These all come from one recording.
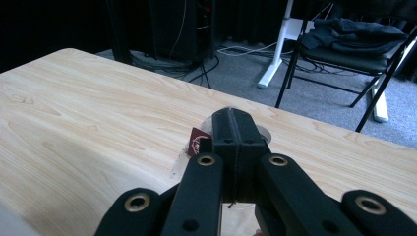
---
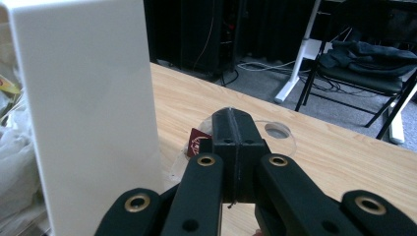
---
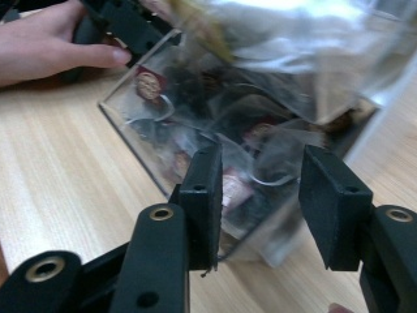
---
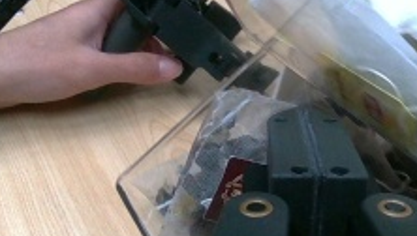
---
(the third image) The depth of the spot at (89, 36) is 29 cm.
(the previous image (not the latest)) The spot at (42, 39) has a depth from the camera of 27 cm.
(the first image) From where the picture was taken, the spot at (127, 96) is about 41 cm away.
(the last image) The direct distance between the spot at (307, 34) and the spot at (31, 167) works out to 23 cm.
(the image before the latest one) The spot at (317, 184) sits 9 cm from the camera.
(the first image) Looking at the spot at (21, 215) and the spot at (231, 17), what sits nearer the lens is the spot at (21, 215).
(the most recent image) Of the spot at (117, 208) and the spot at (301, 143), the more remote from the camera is the spot at (117, 208).
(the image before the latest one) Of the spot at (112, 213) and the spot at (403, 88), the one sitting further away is the spot at (112, 213).
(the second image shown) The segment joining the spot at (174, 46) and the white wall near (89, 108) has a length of 169 cm.
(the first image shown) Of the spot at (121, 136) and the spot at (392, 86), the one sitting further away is the spot at (392, 86).
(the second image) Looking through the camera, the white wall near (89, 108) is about 11 cm away.
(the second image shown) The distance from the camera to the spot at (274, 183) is 6 cm.
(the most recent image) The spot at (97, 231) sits 25 cm from the camera.
